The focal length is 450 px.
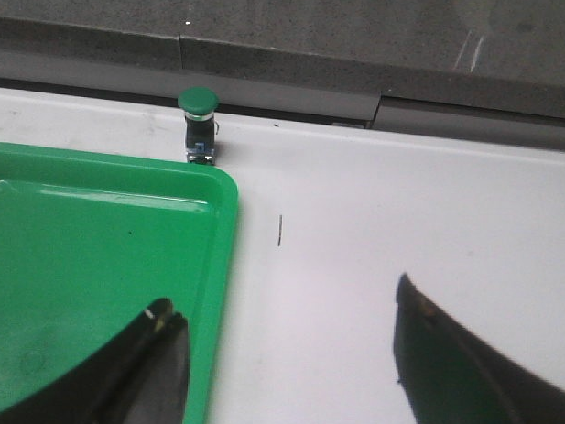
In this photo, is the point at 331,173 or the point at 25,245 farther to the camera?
the point at 331,173

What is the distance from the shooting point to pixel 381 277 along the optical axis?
0.419 m

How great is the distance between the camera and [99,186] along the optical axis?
1.448 ft

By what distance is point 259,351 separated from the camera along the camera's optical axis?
0.362 m

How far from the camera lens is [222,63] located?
0.486m

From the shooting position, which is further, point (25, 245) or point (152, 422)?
point (25, 245)

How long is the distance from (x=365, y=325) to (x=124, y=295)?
0.204 m

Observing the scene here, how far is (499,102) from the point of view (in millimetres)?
507

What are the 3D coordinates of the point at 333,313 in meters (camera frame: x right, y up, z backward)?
(0.044, -0.087, -0.390)

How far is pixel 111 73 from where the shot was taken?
515 mm

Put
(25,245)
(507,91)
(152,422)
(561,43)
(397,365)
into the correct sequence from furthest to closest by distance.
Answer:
1. (561,43)
2. (507,91)
3. (25,245)
4. (397,365)
5. (152,422)

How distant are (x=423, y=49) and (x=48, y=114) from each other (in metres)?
0.426

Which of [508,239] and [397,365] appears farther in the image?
[508,239]

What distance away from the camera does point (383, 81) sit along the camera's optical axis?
493 mm

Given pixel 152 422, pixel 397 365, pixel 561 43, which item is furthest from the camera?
pixel 561 43

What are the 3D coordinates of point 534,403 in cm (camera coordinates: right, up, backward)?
(3.7, -2.8, -6.7)

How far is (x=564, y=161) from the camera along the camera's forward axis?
1.825ft

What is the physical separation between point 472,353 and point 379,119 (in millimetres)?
496

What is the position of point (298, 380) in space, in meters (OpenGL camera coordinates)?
(0.012, -0.130, -0.351)

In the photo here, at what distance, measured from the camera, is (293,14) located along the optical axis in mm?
524

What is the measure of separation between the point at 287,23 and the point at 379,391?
391 millimetres

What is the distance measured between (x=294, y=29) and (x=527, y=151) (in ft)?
1.055

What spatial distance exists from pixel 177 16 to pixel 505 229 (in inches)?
16.44
